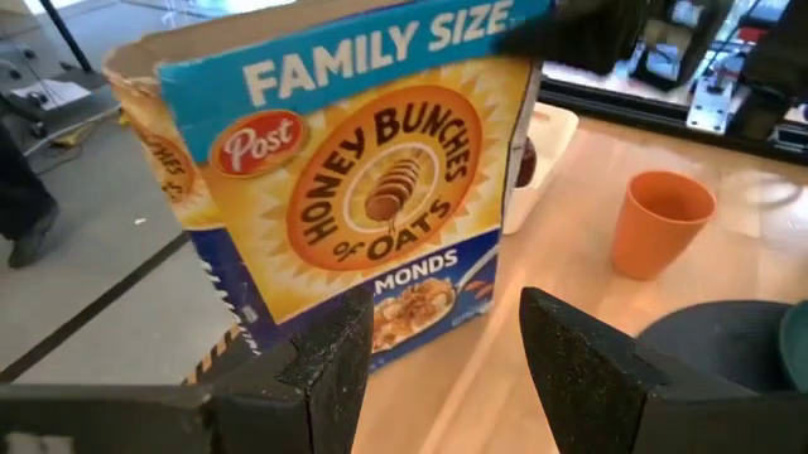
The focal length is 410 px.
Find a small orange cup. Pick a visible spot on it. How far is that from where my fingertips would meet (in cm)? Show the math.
Where the fingertips would meet: pixel (445, 302), depth ≈ 11.0 cm
Small orange cup: pixel (669, 203), depth ≈ 43.2 cm
Ahead = object depth - fingertip depth = 43.2 - 11.0 = 32.2 cm
Right of the fingertips ≈ 26.9 cm
Down from the fingertips ≈ -4.9 cm
Total distance = √(ahead² + right² + down²) = √(32.2² + 26.9² + (-4.9)²) = 42.2 cm
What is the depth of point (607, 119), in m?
0.684
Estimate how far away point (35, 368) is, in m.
1.328
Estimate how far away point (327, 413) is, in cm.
6.7
